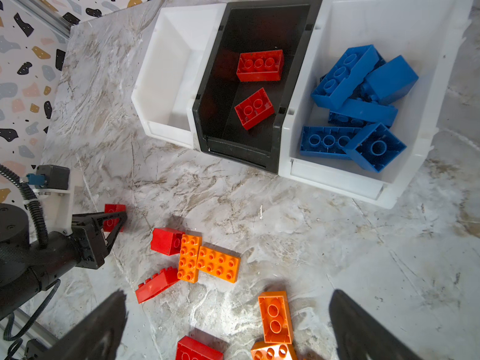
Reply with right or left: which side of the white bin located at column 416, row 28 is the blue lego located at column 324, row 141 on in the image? Left
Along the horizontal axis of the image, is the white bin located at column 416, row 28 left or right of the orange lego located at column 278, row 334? Right
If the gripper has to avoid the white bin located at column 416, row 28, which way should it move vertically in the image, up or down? Down
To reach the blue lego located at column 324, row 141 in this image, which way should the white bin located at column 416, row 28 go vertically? Down
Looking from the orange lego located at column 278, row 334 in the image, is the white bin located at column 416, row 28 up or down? Up
